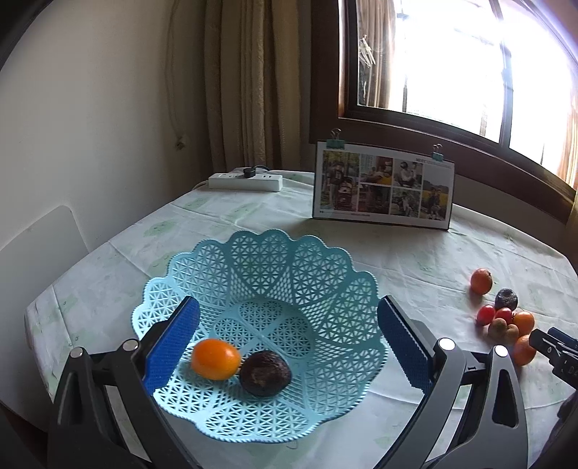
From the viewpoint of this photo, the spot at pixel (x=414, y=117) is 68.2 centimeters away.
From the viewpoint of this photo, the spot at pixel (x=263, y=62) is 59.5 centimeters away.
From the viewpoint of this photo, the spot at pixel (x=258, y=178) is 52.1 centimeters away.
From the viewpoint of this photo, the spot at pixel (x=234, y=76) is 64.8 centimeters away.
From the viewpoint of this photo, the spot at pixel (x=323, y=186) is 39.0 centimeters away.
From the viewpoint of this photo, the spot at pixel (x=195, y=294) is 22.0 centimeters away.
